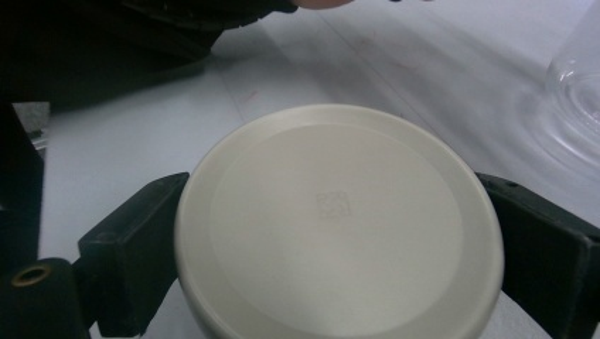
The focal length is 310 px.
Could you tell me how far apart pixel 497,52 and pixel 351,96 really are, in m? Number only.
0.111
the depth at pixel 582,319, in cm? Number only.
6.1
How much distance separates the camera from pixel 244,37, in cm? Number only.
22.7
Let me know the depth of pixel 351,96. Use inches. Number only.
7.3
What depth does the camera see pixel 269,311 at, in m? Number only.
0.061
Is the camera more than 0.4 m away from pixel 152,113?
No
